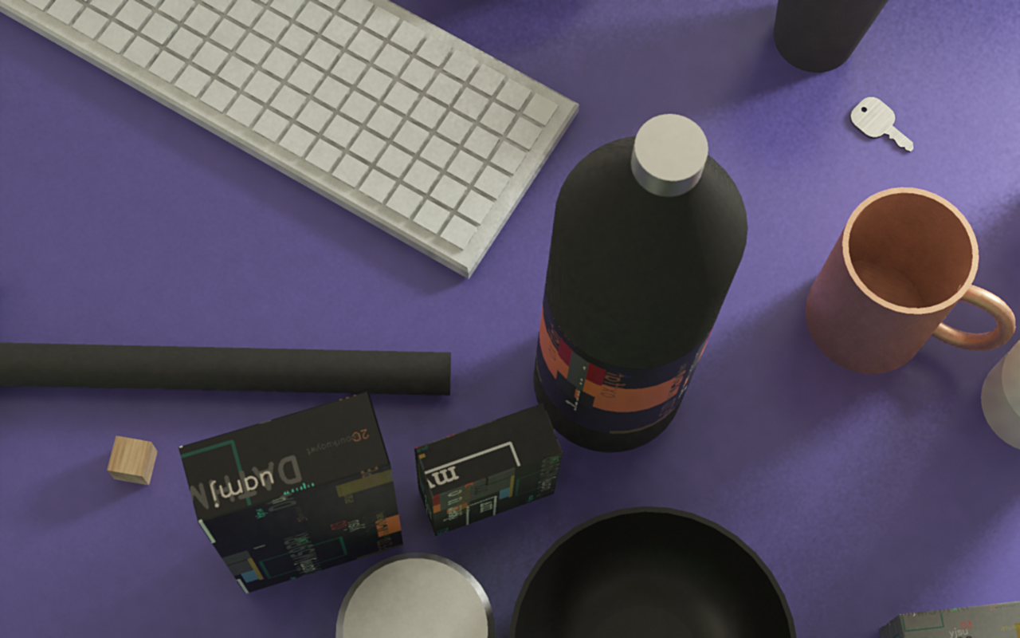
[request] Please report the distance between the lens and the mug near (903, 270).
[reply] approximately 99.0 centimetres
[request] Nearer to camera: the bottle near (635, 283), or the block near (132, 460)?
[reply] the bottle
[request] Give the depth of the key near (878, 122) relative to the camera.
[reply] approximately 103.0 centimetres
[request] How far from the block near (132, 460) is the mug near (903, 270)?
[reply] approximately 46.2 centimetres
